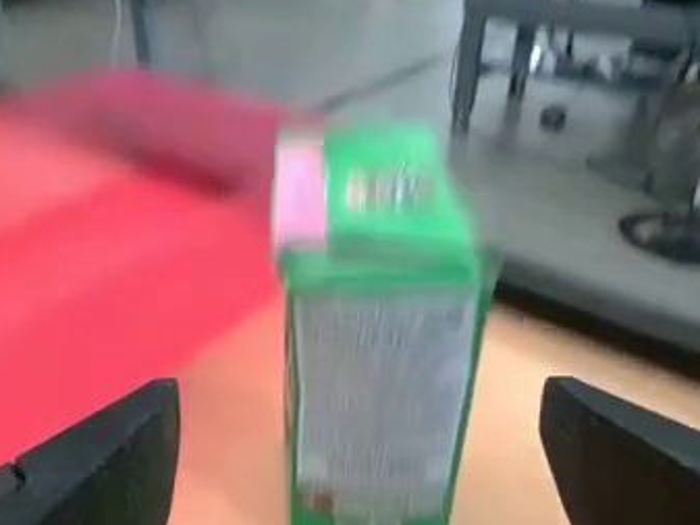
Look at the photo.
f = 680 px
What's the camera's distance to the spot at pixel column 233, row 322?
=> 11.9in
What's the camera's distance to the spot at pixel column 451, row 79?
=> 131.4in
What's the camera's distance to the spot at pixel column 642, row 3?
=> 93.9in
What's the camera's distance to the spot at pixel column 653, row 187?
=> 96.5in
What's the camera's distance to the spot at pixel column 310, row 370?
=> 5.5in
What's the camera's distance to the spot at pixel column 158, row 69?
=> 130.9in
